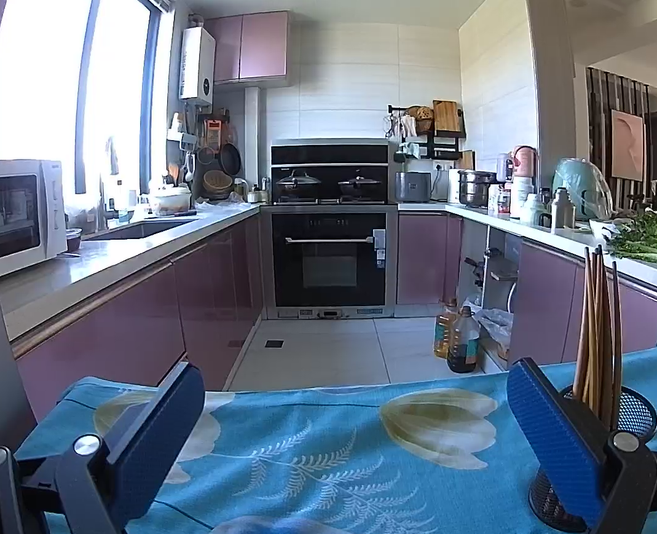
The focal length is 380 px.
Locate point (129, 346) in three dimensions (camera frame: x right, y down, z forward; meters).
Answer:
(-0.469, 0.187, 0.791)

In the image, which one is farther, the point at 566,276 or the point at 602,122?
the point at 602,122

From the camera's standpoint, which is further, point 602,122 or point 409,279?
point 602,122

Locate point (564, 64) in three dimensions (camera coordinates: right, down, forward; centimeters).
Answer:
(125.6, -109.2, 153.4)

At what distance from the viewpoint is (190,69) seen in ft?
6.991

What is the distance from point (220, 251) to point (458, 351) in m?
1.241

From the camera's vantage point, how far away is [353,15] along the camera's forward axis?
8.064 ft

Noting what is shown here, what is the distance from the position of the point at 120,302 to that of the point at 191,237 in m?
0.500

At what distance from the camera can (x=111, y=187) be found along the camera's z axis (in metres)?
1.443

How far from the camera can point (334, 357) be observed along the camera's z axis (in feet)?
6.669

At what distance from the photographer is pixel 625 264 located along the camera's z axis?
0.719 metres

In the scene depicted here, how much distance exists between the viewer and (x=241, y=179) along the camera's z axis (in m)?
2.749

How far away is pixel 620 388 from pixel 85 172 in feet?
6.459

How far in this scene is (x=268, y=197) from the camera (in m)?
2.668

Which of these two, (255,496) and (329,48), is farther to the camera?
(329,48)

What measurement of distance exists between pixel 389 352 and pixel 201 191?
1.716m

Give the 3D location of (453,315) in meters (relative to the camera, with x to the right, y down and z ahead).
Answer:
(0.649, 0.257, 1.898)

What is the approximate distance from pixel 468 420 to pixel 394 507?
0.467 ft

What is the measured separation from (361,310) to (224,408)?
2.194 m

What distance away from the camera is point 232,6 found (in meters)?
2.187

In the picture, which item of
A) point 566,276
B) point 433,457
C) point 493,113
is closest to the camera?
point 433,457

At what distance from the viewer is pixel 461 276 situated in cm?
219.9

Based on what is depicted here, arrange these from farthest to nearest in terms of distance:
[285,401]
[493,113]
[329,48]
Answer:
[329,48] → [493,113] → [285,401]
